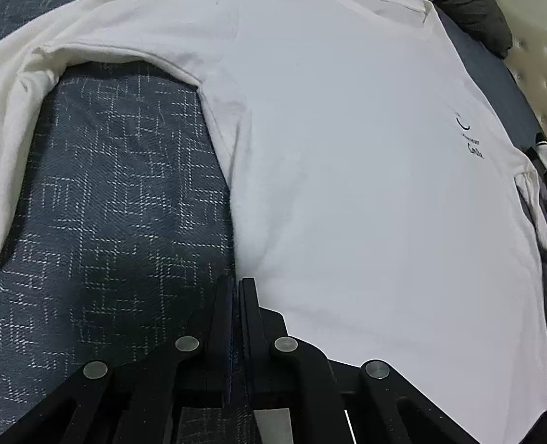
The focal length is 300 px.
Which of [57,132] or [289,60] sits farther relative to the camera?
[289,60]

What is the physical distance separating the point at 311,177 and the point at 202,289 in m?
0.086

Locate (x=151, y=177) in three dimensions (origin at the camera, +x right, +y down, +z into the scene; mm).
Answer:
(-59, -21, 133)

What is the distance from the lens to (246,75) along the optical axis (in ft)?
0.551

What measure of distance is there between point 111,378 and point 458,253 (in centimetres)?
26.2

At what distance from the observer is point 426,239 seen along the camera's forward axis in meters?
0.205

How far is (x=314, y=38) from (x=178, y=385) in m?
0.255

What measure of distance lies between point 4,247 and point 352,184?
194 mm

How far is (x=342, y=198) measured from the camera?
17.5cm

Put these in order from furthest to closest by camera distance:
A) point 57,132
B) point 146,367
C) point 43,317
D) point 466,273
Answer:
1. point 466,273
2. point 57,132
3. point 43,317
4. point 146,367

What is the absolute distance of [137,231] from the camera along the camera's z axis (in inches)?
4.87

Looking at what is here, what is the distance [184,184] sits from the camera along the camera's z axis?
14.1 cm

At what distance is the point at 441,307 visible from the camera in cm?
19.7

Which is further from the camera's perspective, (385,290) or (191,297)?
(385,290)

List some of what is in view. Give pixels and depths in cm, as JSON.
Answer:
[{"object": "white long-sleeved cotton shirt", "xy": [353, 148], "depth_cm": 19.1}, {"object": "pale crosshatch weave", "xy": [117, 186], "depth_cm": 12.4}]

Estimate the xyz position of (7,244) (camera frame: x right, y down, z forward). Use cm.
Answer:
(-11.6, 1.3, 9.2)

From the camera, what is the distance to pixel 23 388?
0.254 feet

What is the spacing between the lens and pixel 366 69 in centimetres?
23.6
